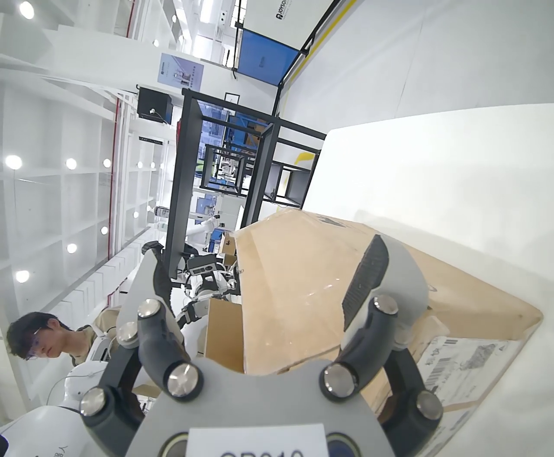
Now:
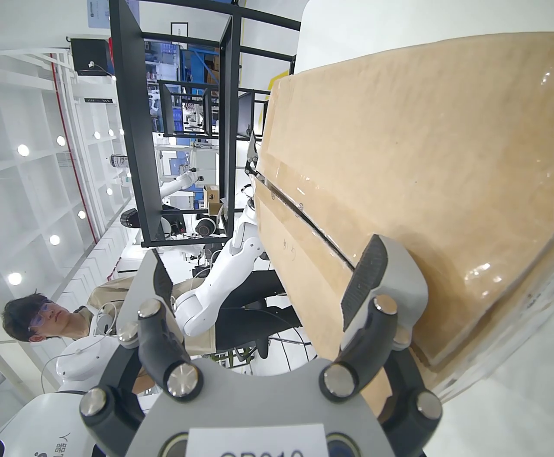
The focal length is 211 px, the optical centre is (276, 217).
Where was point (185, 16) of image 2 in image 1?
[239, 90]
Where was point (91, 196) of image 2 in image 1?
[118, 215]
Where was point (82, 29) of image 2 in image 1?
[151, 82]
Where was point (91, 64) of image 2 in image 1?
[152, 111]
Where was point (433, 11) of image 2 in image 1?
[410, 178]
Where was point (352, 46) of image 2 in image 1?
[356, 175]
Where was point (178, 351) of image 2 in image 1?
on the gripper
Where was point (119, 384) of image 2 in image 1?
on the gripper
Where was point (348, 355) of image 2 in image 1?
on the gripper
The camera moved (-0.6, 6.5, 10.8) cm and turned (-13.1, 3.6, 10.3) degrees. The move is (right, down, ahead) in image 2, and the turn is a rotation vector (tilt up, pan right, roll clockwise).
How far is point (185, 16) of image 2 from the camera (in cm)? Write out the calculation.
Match in image 1: (239, 90)
Lens distortion: too large to triangulate
Depth ≈ 244.7 cm
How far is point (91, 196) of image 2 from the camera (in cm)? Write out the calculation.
Match in image 1: (118, 215)
Lens distortion: too large to triangulate
Depth ≈ 444.2 cm
